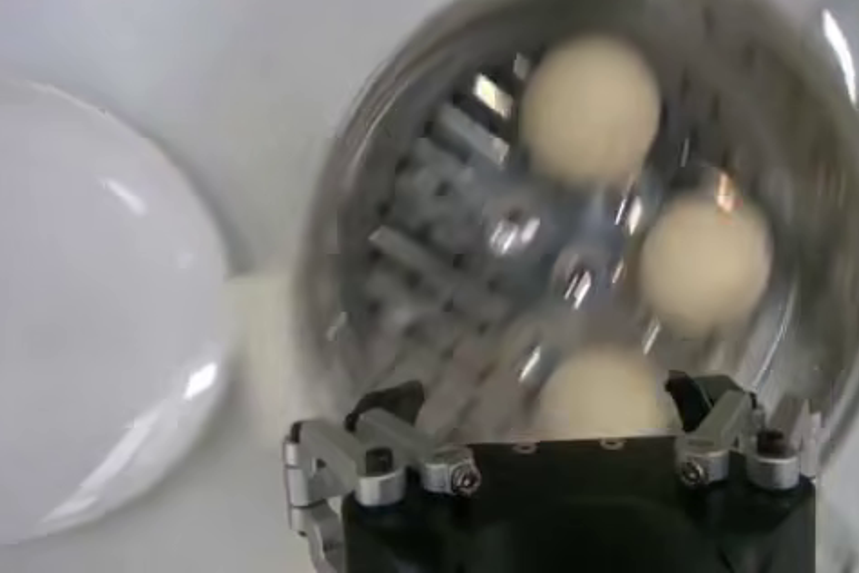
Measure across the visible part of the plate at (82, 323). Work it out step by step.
Physical size ≈ 30.7 cm
Edges: (80, 102), (80, 523)
Apparent size = 523 - 102 = 421 px
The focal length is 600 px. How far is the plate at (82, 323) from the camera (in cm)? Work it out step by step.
Distance = focal length * physical size / apparent size = 600 * 30.7 / 421 = 43.8 cm
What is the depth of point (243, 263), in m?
0.45
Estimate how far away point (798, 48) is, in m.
0.29
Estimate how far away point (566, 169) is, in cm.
32.2
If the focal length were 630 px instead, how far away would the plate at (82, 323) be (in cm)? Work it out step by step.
Distance = focal length * physical size / apparent size = 630 * 30.7 / 421 = 45.9 cm
